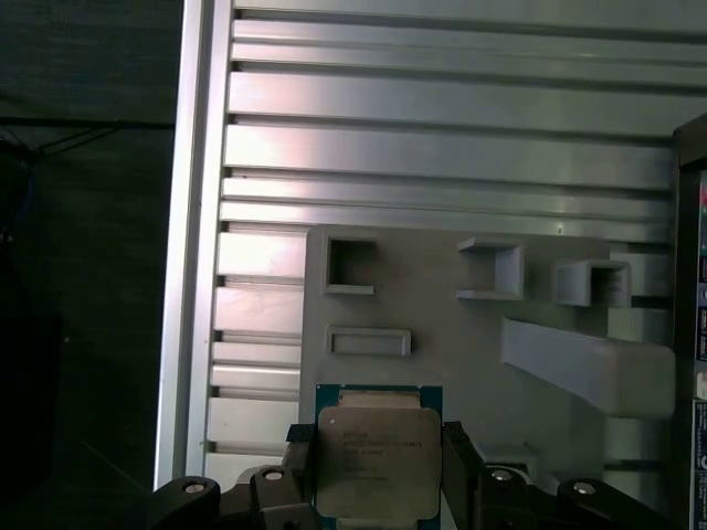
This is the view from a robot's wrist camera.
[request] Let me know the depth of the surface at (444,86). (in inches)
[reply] Approximately 12.8 in.
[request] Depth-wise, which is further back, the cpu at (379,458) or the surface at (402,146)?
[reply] The surface at (402,146).
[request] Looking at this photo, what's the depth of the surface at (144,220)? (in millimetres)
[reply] Approximately 1181 mm.
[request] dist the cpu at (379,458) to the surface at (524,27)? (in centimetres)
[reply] Approximately 32.7 cm.
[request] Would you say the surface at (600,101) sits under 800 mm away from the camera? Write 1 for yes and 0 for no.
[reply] 1
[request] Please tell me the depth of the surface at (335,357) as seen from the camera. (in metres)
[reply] Approximately 0.307 m.
